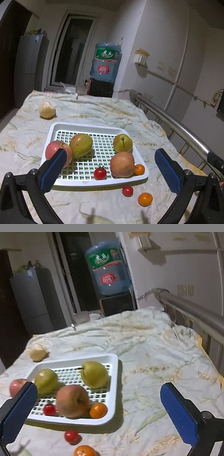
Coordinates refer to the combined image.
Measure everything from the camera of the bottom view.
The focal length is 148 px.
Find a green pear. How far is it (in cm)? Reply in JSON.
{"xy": [95, 373], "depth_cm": 34.9}
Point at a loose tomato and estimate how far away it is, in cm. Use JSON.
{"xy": [72, 436], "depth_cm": 24.4}
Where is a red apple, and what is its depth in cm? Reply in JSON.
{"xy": [15, 386], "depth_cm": 34.9}
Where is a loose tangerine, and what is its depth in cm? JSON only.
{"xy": [85, 455], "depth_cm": 19.5}
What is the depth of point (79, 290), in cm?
278.3
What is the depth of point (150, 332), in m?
0.578
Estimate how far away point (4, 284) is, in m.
1.814
